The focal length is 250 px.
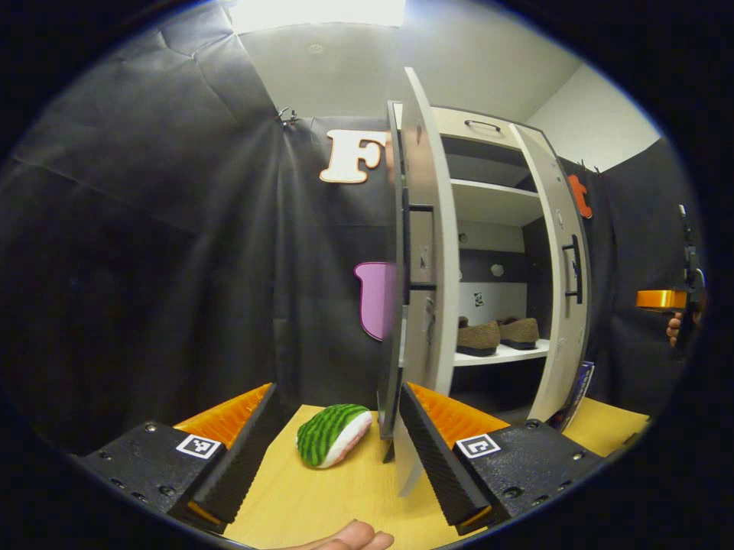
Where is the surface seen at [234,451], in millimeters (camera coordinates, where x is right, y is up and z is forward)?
(-47, -76, 58)

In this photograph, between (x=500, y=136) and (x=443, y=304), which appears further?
(x=500, y=136)

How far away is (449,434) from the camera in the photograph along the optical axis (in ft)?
0.26

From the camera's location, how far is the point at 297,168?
86.4 cm

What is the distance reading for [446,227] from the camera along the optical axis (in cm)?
22.1

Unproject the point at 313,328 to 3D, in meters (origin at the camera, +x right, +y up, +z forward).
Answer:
(-0.187, -0.216, 0.826)

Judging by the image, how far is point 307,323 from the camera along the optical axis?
2.712ft

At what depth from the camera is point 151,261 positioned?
302mm

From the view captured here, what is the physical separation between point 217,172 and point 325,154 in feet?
1.70

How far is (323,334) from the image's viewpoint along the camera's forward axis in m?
0.83

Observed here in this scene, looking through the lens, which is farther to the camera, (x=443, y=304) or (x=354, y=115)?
(x=354, y=115)

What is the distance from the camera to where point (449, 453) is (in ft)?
0.21

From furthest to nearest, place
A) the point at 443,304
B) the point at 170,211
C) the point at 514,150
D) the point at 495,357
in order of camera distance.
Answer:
the point at 514,150
the point at 495,357
the point at 170,211
the point at 443,304

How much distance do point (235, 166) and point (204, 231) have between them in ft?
0.83

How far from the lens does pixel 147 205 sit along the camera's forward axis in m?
0.28

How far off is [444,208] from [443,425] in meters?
0.21

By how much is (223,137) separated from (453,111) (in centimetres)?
67.0

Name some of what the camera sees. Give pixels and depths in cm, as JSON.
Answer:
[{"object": "shoe cabinet shelf", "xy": [501, 356], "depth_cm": 45.8}]
